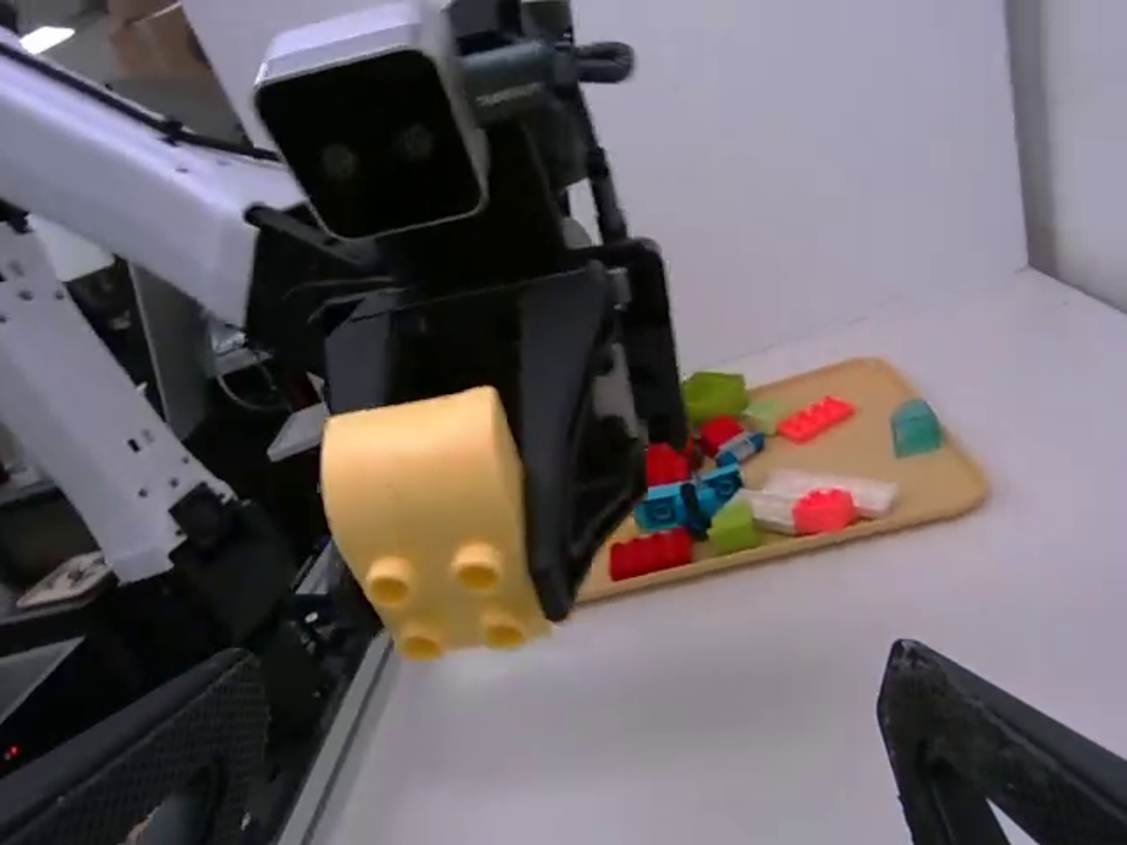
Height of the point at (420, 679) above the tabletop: 0.00 m
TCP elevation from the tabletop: 0.27 m
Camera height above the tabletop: 0.34 m
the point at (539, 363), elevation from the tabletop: 0.29 m
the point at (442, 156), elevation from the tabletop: 0.34 m
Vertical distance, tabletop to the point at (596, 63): 0.35 m
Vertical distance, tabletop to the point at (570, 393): 0.29 m
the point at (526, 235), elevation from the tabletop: 0.32 m
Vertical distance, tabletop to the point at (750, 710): 0.00 m
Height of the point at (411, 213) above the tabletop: 0.33 m
